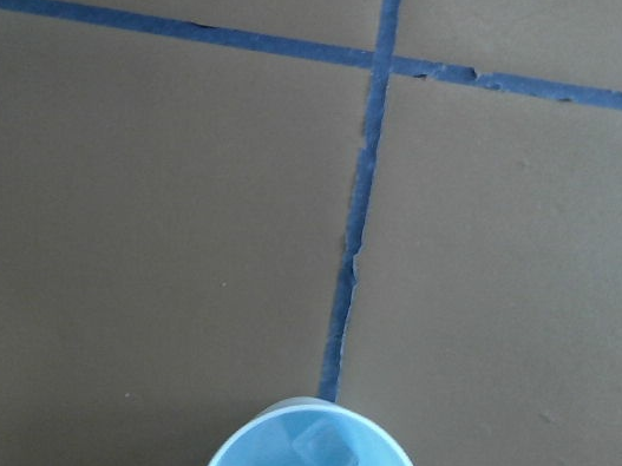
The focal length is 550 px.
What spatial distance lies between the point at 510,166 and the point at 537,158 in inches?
0.59

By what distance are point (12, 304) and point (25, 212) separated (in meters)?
0.05

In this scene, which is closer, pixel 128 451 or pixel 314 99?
pixel 128 451

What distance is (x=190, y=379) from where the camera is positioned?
262mm

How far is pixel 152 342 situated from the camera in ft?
0.86

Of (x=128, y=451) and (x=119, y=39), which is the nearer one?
(x=128, y=451)

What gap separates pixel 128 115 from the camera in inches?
10.93

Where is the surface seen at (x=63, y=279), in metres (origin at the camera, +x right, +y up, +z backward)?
(-0.123, -0.023, -0.265)

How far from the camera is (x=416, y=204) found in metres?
0.28

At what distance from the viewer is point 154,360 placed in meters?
0.26

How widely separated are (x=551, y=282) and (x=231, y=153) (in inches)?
6.81

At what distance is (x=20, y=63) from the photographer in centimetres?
27.8

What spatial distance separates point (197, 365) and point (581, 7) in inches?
10.76

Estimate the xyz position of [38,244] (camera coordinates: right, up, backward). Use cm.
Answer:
(-13.6, -0.6, -26.7)

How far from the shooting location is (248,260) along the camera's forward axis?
0.27m

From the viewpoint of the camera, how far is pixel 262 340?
26.6cm

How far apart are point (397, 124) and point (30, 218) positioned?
0.630 feet

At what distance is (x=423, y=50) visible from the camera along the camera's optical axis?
29.0 cm

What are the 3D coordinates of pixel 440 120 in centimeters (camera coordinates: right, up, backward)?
(6.7, 5.8, -28.5)

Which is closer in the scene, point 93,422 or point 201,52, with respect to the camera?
point 93,422

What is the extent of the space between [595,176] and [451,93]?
8.4 centimetres
